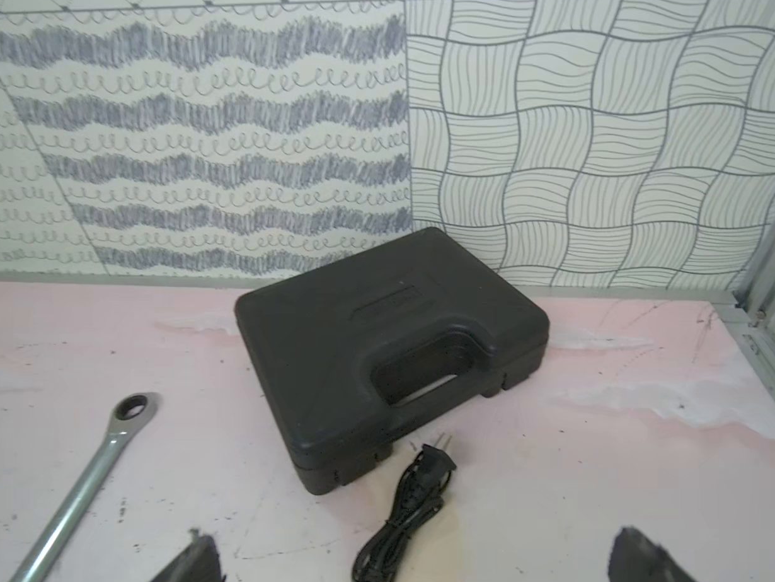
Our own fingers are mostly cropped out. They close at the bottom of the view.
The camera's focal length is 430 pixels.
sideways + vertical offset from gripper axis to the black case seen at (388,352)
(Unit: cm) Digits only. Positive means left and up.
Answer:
2.0, -8.7
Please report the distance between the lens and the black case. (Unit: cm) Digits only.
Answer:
33.9
